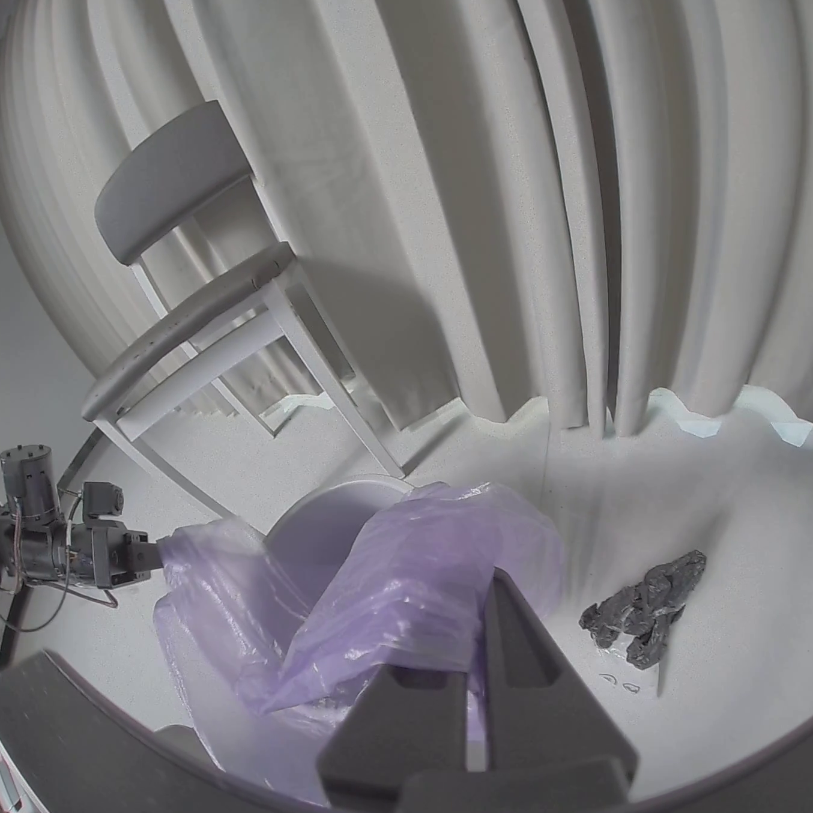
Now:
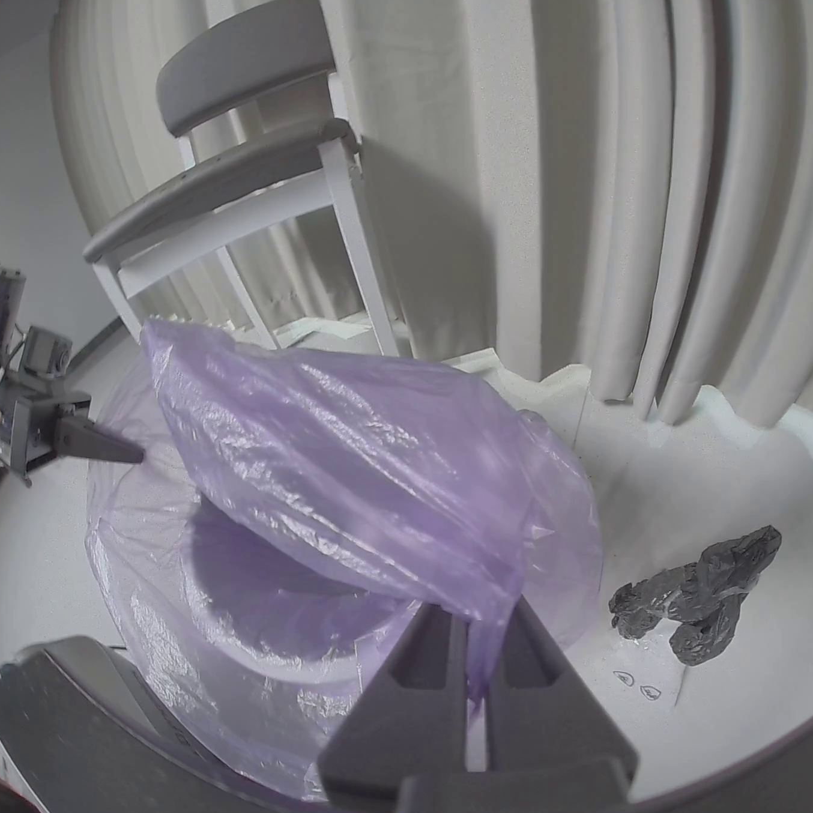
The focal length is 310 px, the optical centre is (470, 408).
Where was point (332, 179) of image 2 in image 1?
[278, 315]
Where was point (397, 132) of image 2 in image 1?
[324, 241]
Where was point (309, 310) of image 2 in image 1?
[290, 389]
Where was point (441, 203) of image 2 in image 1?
[380, 292]
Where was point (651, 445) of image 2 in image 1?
[616, 459]
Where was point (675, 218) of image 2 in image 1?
[582, 278]
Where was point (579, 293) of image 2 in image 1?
[521, 343]
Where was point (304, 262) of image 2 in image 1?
[276, 352]
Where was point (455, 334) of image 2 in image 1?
[424, 397]
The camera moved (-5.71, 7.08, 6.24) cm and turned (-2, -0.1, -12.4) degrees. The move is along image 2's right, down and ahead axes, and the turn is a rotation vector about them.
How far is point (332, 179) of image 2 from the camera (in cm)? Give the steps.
In image 1: (278, 315)
Lens distortion: too large to triangulate
Depth: about 27.3 cm
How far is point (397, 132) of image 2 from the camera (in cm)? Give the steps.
In image 1: (324, 241)
Lens distortion: too large to triangulate
Depth: about 32.3 cm
